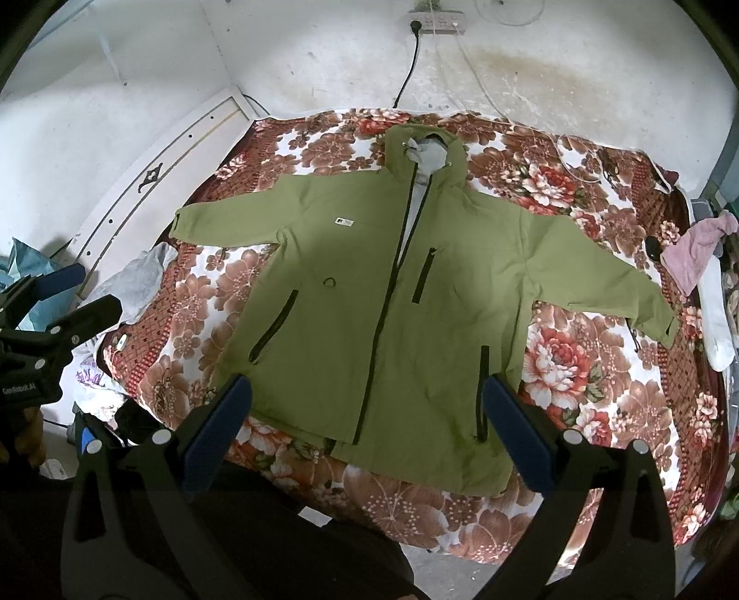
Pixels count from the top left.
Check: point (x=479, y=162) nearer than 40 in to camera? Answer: yes
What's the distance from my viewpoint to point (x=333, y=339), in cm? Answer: roughly 57.7 cm
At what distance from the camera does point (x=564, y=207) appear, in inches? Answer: roughly 26.4 in
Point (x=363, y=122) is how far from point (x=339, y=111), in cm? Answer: roughly 15.5 cm
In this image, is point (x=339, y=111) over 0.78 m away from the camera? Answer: yes
